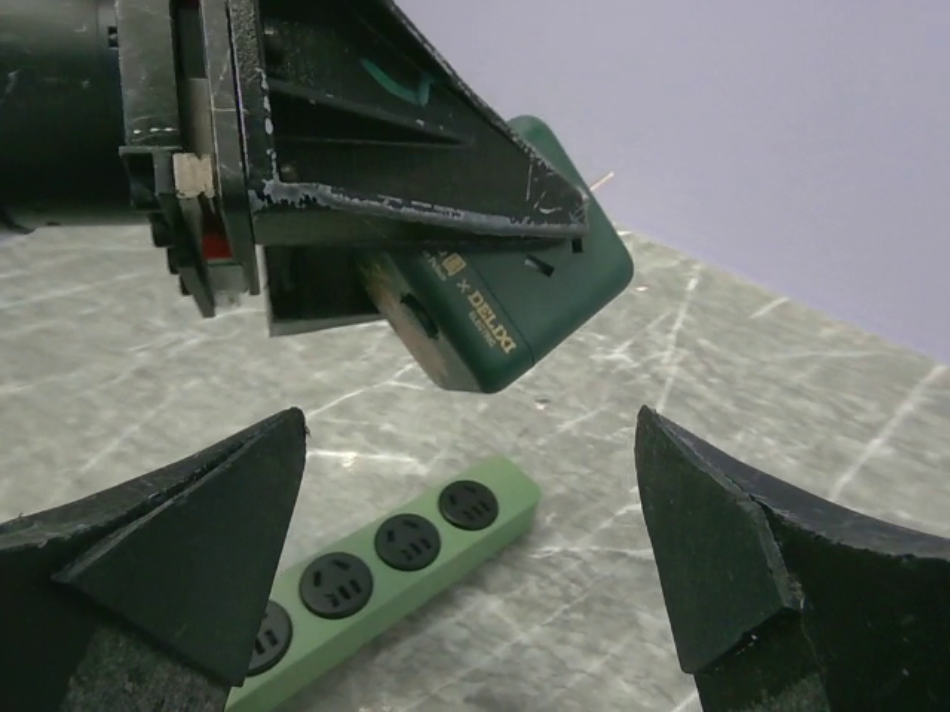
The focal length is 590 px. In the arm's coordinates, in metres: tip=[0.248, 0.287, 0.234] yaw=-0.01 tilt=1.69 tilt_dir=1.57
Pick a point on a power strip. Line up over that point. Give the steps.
Power strip: pixel (345, 597)
Going straight down, the gripper lands at: (445, 701)
Error right in the image ≈ -0.053 m
Error up in the image ≈ 0.031 m
Image right, in the arm's axes = (cos(yaw), sin(yaw)) = (cos(-0.01), sin(-0.01)) = (1.000, -0.010)
Image up, in the arm's axes = (-sin(yaw), cos(yaw)) = (0.010, 1.000)
Move = error right × image right + error up × image up = -0.053 × (1.000, -0.010) + 0.031 × (0.010, 1.000) = (-0.053, 0.032) m
Target = tip + move = (0.248, 0.287) + (-0.053, 0.032) = (0.195, 0.319) m
Length of the move = √((-0.053)² + 0.032²) = 0.062 m
Lined up already (within 0.02 m)? 0.062 ≥ 0.02, so no
